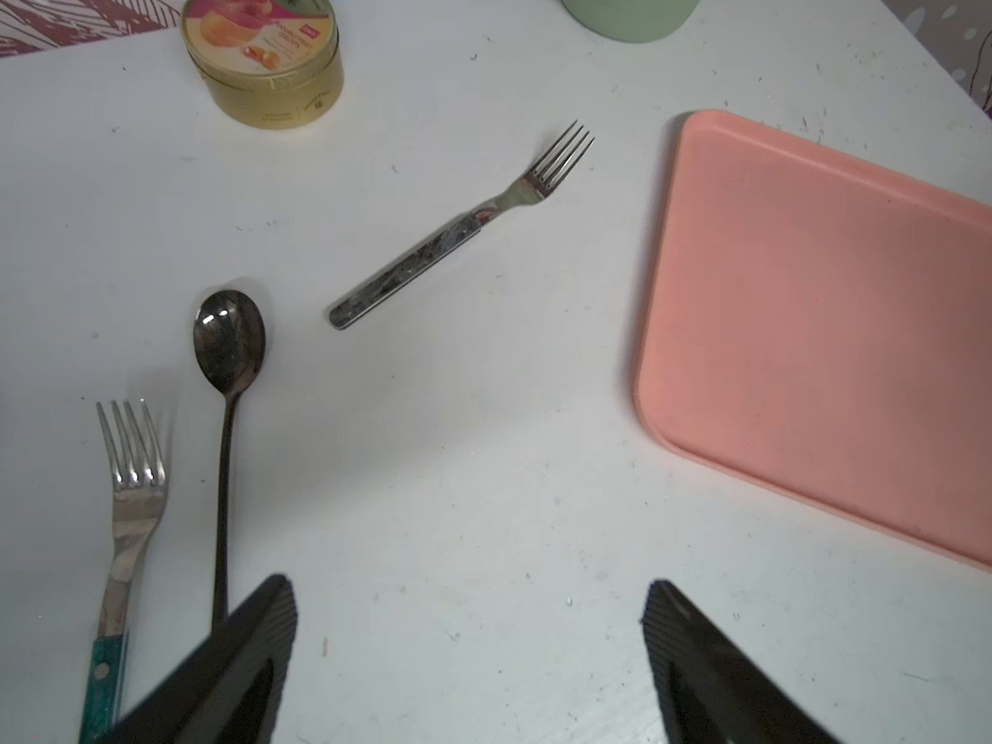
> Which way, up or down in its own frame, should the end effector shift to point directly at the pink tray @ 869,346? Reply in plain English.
In gripper coordinates, the vertical direction toward the pink tray @ 869,346 is down.
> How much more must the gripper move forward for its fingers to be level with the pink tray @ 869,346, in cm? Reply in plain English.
Along where the gripper points, the separation between its tips and the pink tray @ 869,346 is 20.9 cm.
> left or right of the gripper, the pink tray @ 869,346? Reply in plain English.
To grasp the pink tray @ 869,346, the jaws have to slide right.
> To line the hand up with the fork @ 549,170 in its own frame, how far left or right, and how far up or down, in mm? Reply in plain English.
In the tool frame, pointing the fingers straight at the fork @ 549,170 calls for a shift of 59 mm right and 56 mm up.
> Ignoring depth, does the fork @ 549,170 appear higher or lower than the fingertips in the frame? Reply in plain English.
The fork @ 549,170 is higher in the frame.
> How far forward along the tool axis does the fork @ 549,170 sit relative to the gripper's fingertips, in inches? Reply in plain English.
To be level with the fork @ 549,170, the gripper must still advance 11.2 in.
